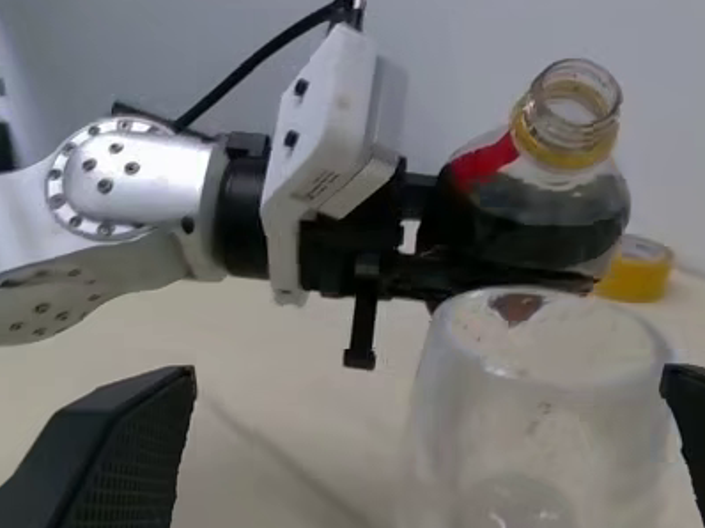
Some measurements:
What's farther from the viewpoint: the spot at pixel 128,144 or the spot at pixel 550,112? spot at pixel 128,144
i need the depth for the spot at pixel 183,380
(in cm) 9.6
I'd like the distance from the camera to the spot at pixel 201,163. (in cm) 26.2
